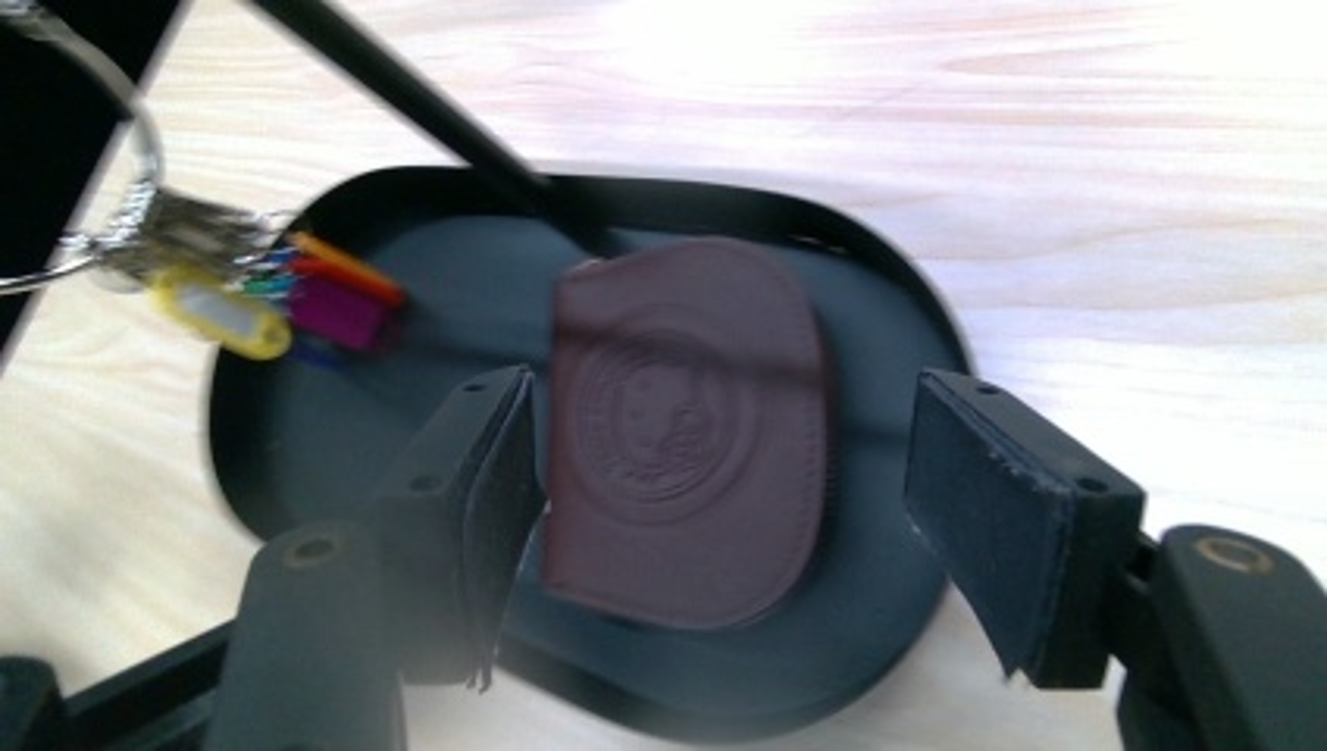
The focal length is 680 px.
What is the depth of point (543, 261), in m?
0.26
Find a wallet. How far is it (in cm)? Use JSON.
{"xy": [686, 427], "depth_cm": 18.9}
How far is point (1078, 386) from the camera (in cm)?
17.9
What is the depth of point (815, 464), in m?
0.17
